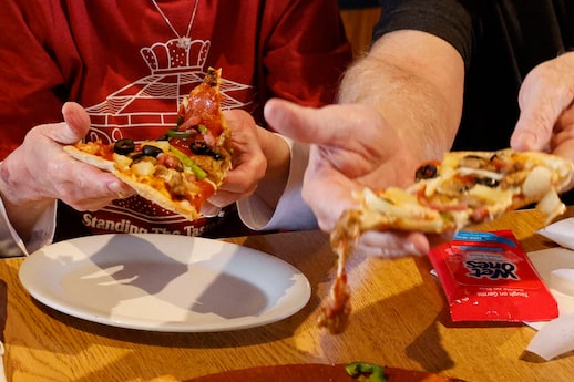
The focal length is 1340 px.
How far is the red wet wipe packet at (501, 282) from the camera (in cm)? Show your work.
Edge pixels: (429, 252), (557, 317)
Physical span ≈ 17.0 cm
Apparent span = √((557 − 429)² + (317 − 252)²) = 144 px
Depth = focal length × physical span ÷ apparent span = 1340 × 17.0 ÷ 144 = 158.2 cm
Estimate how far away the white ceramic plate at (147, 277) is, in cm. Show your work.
Edge pixels: (17, 274), (311, 290)
Physical span ≈ 35.3 cm
Apparent span = √((311 − 17)² + (290 − 274)²) = 294 px
Depth = focal length × physical span ÷ apparent span = 1340 × 35.3 ÷ 294 = 160.9 cm
